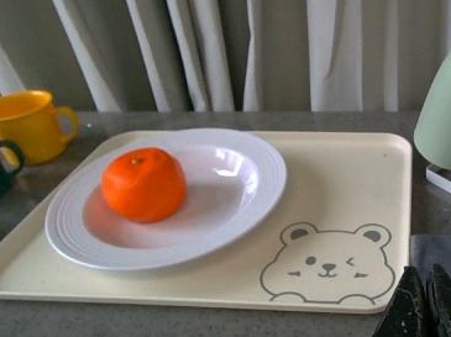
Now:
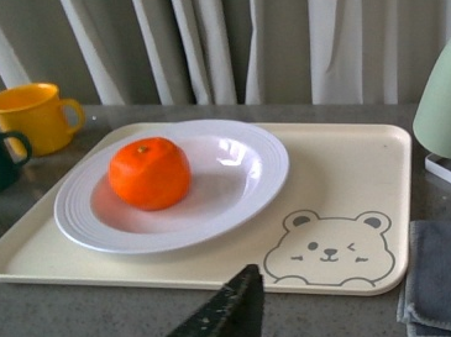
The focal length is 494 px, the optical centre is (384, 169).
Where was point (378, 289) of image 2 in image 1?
[378, 307]
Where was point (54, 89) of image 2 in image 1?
[48, 97]
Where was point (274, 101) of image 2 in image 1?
[273, 108]
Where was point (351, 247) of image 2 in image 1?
[350, 262]
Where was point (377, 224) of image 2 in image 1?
[377, 237]
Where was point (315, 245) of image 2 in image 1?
[313, 259]
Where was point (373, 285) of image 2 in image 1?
[373, 303]
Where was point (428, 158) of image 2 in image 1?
[428, 168]
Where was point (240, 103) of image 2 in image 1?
[238, 109]
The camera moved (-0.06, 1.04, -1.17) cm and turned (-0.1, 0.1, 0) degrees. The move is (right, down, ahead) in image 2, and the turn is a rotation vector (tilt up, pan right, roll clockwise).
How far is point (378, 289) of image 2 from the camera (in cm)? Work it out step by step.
Match in image 1: (378, 307)
Lens distortion: small
Corrected for the turn = (378, 307) rotated by (0.1, -0.1, 0) degrees = (377, 306)
Shift in y = 306 − 289 = 17 px
Pixels from centre = 306 − 169 = 137 px
Depth = (focal length × move down − pixels from centre × move ahead) ÷ shift = (494 × 1.04 − 137 × (-1.17)) ÷ 17 = (513.76 − (-160.29)) ÷ 17 = 674.05 ÷ 17 = 39.6 cm
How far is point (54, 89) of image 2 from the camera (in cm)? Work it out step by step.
Match in image 1: (48, 97)
Lens distortion: small
Corrected for the turn = (48, 97) rotated by (0.1, -0.1, 0) degrees = (47, 96)
Shift in x = 47 − 54 = -7 px, too small to triangulate
Depth ≈ 60.2 cm
